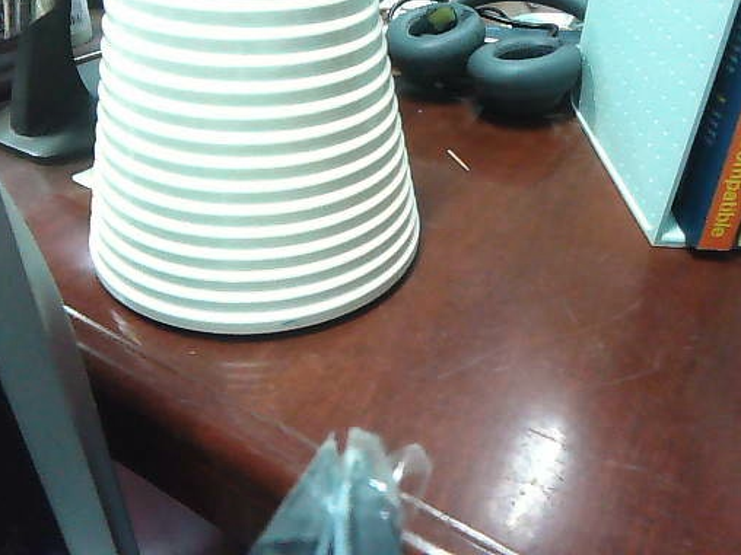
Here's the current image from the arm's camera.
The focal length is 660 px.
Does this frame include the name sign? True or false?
False.

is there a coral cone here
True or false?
False.

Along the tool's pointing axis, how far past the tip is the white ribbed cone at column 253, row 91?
18.8 cm.

